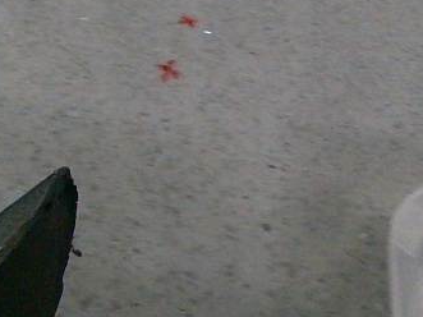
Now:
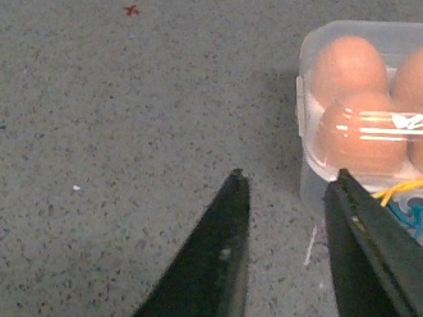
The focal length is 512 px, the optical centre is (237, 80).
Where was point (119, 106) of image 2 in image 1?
[147, 275]
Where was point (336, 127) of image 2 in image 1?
out of view
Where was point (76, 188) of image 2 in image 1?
out of view
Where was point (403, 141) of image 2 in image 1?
out of view
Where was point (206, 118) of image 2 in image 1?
[275, 306]
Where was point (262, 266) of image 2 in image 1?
out of view
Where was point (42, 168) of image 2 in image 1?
out of view
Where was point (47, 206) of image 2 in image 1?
out of view
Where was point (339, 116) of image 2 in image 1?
out of view
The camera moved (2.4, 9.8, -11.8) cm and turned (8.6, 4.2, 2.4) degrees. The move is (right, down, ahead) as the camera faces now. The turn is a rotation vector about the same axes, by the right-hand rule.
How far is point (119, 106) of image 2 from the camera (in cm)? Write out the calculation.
Match in image 1: (147, 275)
Lens distortion: small
With the camera's turn undone = (147, 275) rotated by (-8.6, -4.2, -2.4) degrees = (110, 378)
Parallax in y = 378 − 106 = 272 px
Pixels from centre = 378 − 80 = 298 px
Depth = (focal length × move down − pixels from centre × move ahead) ÷ parallax = (512 × 9.8 − 298 × (-11.8)) ÷ 272 = (5017.6 − (-3516.4)) ÷ 272 = 8534 ÷ 272 = 31.4 cm
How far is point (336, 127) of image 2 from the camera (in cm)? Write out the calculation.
Match in image 1: out of view, so can't triangulate
Estimated depth ≈ 23.0 cm
